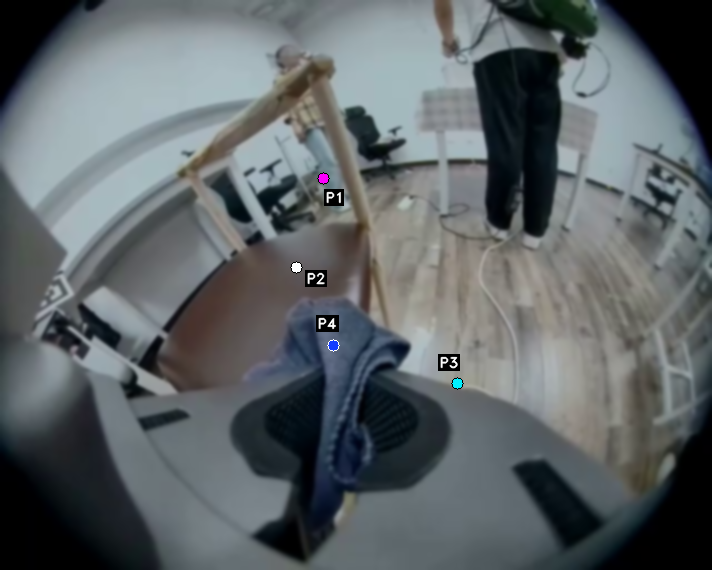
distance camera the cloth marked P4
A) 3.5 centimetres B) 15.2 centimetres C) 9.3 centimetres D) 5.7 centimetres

C

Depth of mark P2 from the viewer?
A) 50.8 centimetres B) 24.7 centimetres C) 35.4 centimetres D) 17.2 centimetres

B

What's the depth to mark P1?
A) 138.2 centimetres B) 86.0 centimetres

A

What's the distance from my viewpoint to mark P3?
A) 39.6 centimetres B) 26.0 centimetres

A

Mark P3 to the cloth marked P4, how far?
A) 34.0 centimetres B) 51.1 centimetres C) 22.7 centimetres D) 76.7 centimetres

B

